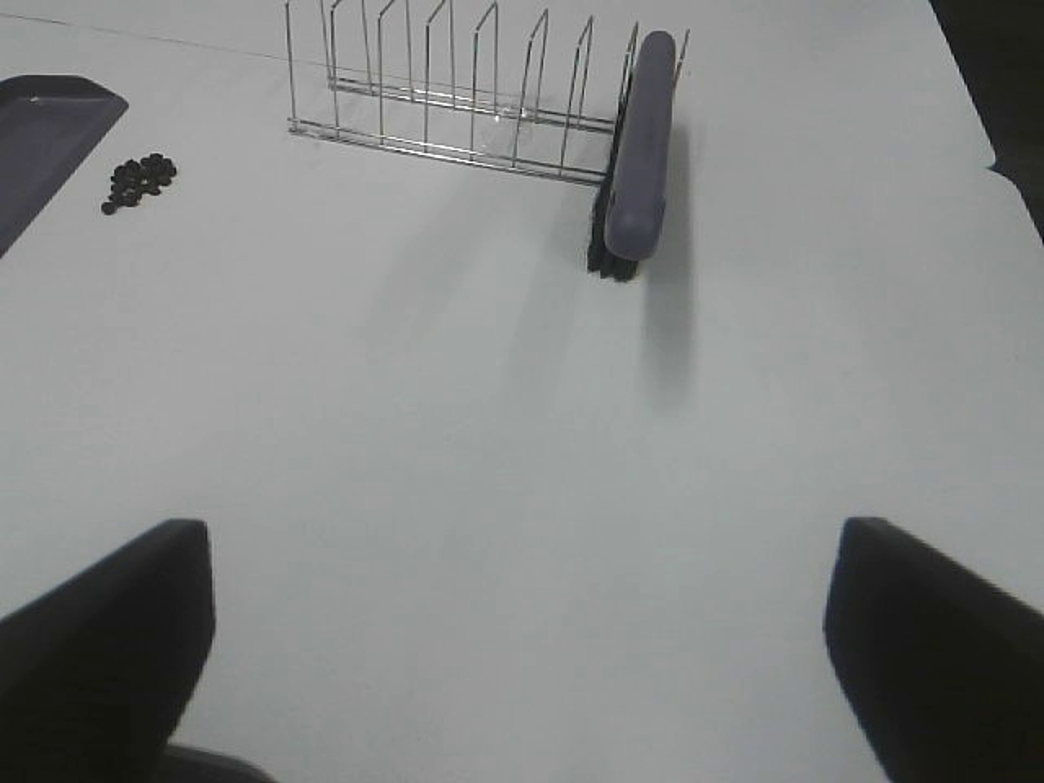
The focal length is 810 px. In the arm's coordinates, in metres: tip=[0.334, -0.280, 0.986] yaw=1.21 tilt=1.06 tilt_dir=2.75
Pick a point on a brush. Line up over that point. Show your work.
Brush: pixel (637, 147)
Where the gripper would land: below the picture
Gap right in the picture ≈ 0.077 m
Gap up in the picture ≈ 0.318 m
Picture right, in the arm's axes = (cos(yaw), sin(yaw)) = (cos(1.21), sin(1.21)) = (0.353, 0.936)
Picture up, in the arm's axes = (-sin(yaw), cos(yaw)) = (-0.936, 0.353)
Move = gap right × picture right + gap up × picture up = 0.077 × (0.353, 0.936) + 0.318 × (-0.936, 0.353) = (-0.270, 0.184) m
New position = tip + move = (0.334, -0.280) + (-0.270, 0.184) = (0.064, -0.096) m
Length of the move = √((-0.270)² + 0.184²) = 0.327 m
Lined up before the move (within 0.02 m)? 0.327 ≥ 0.02, so no
